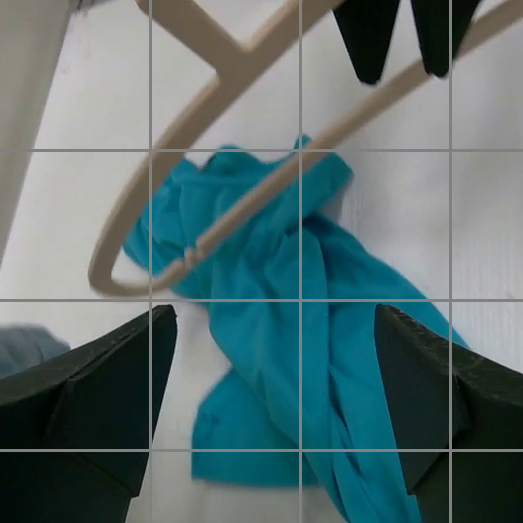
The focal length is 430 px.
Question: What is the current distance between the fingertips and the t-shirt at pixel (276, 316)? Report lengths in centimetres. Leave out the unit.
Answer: 18.0

